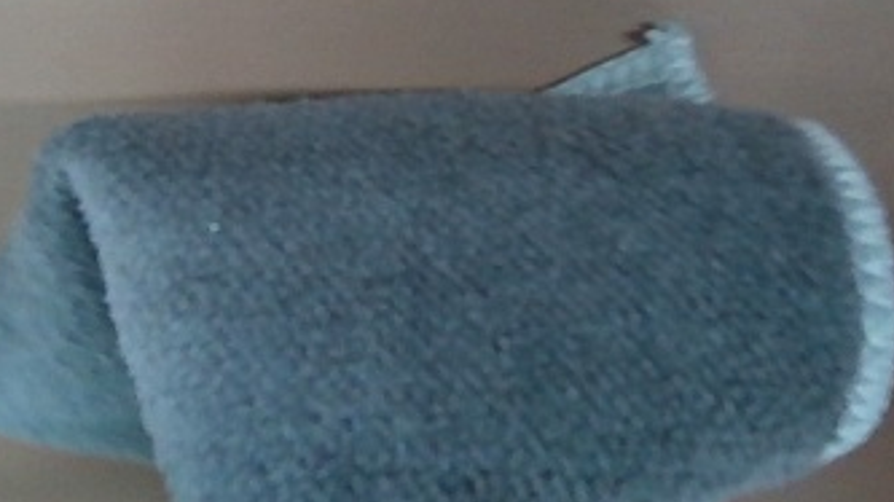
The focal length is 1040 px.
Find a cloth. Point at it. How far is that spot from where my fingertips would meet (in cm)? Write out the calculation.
Where the fingertips would meet: pixel (289, 476), depth ≈ 16.4 cm
Cloth: pixel (433, 336), depth ≈ 11.2 cm
Ahead = object depth - fingertip depth = 11.2 - 16.4 = -5.2 cm
Right of the fingertips ≈ 1.9 cm
Down from the fingertips ≈ -3.4 cm
Distance = sqrt(ahead^2 + right^2 + down^2) = sqrt((-5.2)^2 + 1.9^2 + (-3.4)^2) = 6.5 cm
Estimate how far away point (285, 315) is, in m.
0.112
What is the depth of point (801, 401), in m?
0.111
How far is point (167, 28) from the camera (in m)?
0.172
